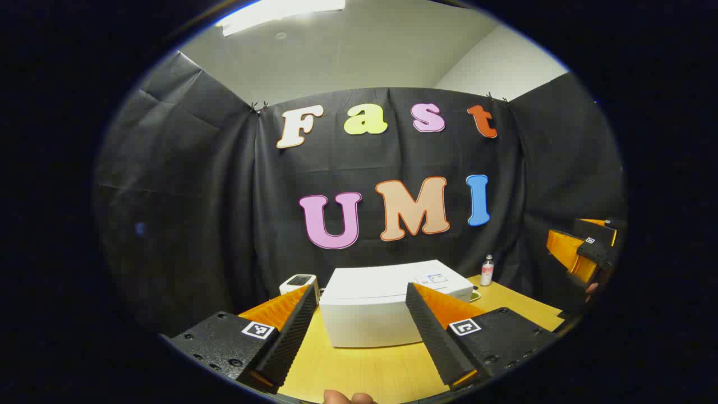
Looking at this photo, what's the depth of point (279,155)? About 856 mm.
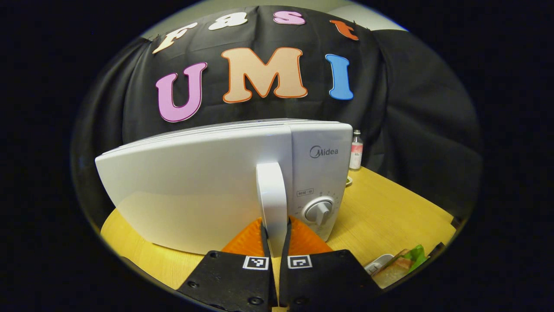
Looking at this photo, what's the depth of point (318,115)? About 561 mm.
